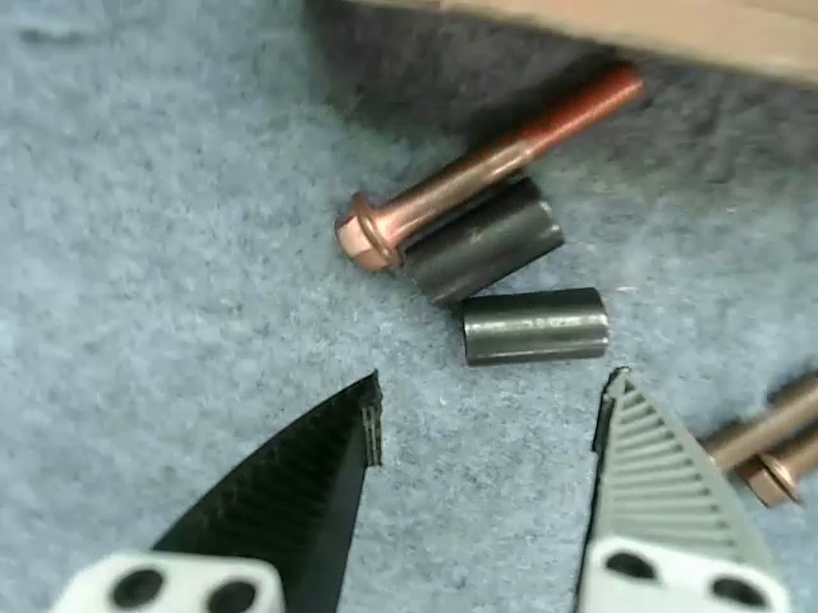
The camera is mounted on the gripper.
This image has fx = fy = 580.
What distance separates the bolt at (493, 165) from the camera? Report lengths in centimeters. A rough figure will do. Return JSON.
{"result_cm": 13}
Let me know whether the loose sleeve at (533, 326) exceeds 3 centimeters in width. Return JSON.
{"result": false}
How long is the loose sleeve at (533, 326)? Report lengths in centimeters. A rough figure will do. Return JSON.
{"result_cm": 3}
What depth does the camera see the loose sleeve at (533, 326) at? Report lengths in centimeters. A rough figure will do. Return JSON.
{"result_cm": 14}
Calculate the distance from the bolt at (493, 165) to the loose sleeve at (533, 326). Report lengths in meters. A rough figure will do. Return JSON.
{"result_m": 0.04}
